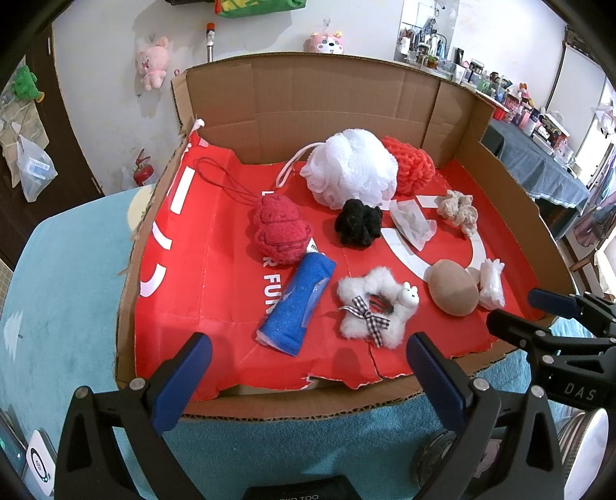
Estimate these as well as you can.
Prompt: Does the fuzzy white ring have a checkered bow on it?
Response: Yes, it has a black and white checkered bow.

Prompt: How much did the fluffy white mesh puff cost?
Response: The photo doesn't show what the puff cost.

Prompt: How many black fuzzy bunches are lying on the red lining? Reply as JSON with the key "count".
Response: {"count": 1}

Prompt: Say which is more distant from the camera: the blue tube at x=296, y=303 or the black scrunchie at x=357, y=223. Return JSON.
Response: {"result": "black scrunchie"}

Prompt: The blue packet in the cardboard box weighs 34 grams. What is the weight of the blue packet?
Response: 34 grams

Prompt: teleop here, will the black scrunchie at x=357, y=223 fit between the pads at 0.9 inches open? Return JSON.
Response: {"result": false}

